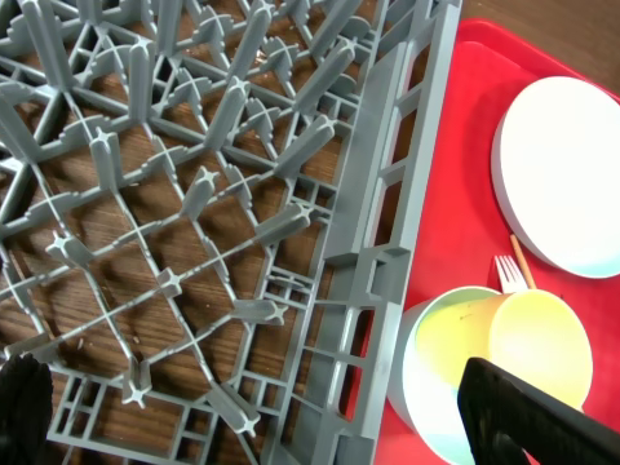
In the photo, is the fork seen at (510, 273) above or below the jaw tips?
above
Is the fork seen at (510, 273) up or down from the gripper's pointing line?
down
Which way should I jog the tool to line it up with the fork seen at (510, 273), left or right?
right
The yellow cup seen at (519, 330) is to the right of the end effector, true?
yes
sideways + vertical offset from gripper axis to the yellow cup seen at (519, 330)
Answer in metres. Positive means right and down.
[0.156, 0.086]
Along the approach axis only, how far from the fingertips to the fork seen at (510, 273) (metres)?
0.229
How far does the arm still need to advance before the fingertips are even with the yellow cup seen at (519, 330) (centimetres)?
12.4
